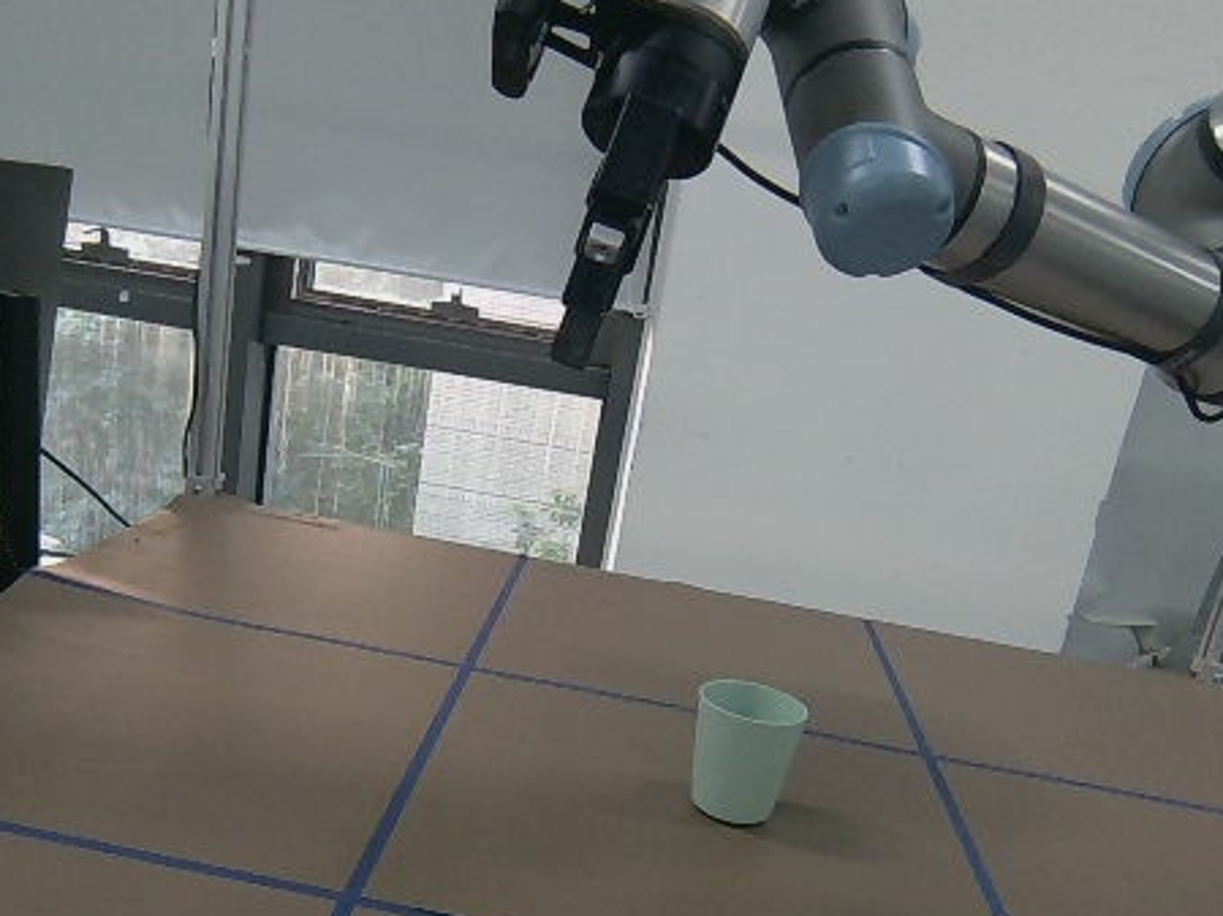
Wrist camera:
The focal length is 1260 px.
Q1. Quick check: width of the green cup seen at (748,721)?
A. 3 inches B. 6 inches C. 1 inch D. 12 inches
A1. A.

